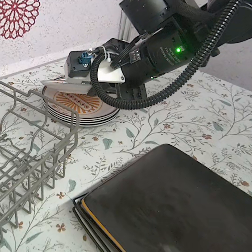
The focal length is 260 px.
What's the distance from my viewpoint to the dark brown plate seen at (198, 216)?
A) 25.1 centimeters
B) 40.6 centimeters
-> B) 40.6 centimeters
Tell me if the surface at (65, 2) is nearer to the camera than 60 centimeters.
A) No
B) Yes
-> A) No
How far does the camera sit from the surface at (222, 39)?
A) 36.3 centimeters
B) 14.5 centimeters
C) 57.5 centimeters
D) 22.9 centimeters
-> A) 36.3 centimeters
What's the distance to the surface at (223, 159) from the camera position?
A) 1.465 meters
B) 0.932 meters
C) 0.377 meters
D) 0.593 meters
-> D) 0.593 meters
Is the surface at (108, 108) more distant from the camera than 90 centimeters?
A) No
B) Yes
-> A) No
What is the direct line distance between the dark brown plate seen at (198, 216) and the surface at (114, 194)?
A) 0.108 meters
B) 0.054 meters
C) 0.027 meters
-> A) 0.108 meters
